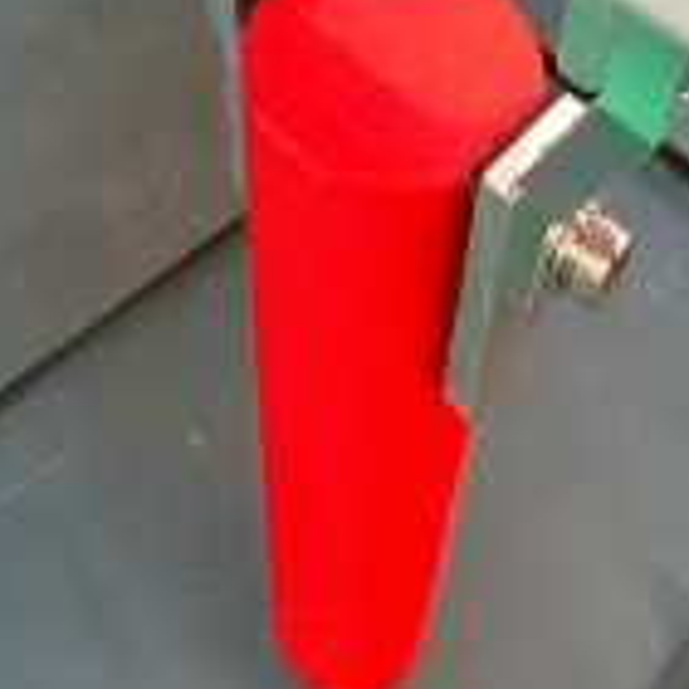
Operator: Estimate, in the real 3D scene, the distance from the spot at column 671, row 144 to the spot at column 26, row 310.
A. 28.2cm
B. 128.7cm
C. 274.9cm
D. 60.3cm
Robot: A
Operator: the depth at the spot at column 583, row 217?
A. 10.4cm
B. 29.8cm
C. 17.6cm
Robot: A
Operator: hey which is further back, the spot at column 109, row 515 or the spot at column 295, row 227
A. the spot at column 295, row 227
B. the spot at column 109, row 515
Robot: B
Operator: is the spot at column 280, row 681 behind the spot at column 26, row 310 depth-wise
A. No
B. Yes
Robot: A
Operator: Depth of the spot at column 671, row 598 from the viewer?
A. 15.4cm
B. 9.5cm
C. 25.1cm
D. 40.9cm
Robot: C
Operator: camera to the spot at column 671, row 144 distance pls
A. 16.9cm
B. 35.5cm
C. 74.9cm
D. 8.0cm
Robot: B
Operator: In three-dimensional space, how far apart are the spot at column 280, row 681 and the spot at column 583, row 217?
A. 10.8cm
B. 7.0cm
C. 4.6cm
D. 16.5cm
Robot: D
